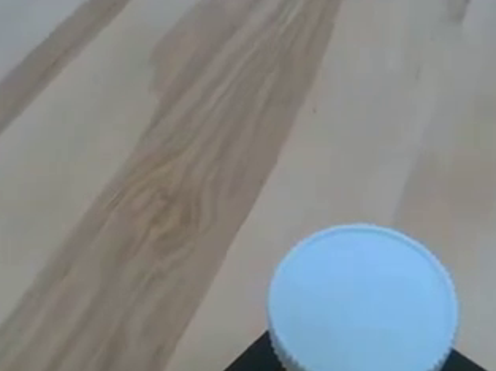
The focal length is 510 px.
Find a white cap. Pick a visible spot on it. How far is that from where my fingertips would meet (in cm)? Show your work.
Where the fingertips would meet: pixel (333, 349), depth ≈ 10.9 cm
White cap: pixel (363, 297), depth ≈ 7.0 cm
Ahead = object depth - fingertip depth = 7.0 - 10.9 = -3.9 cm
Right of the fingertips ≈ 0.0 cm
Down from the fingertips ≈ -1.4 cm
Straight-line distance = sqrt(ahead^2 + right^2 + down^2) = sqrt((-3.9)^2 + 0.0^2 + (-1.4)^2) = 4.1 cm
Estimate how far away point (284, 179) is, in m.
0.16
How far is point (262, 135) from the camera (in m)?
0.17
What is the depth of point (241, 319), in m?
0.13
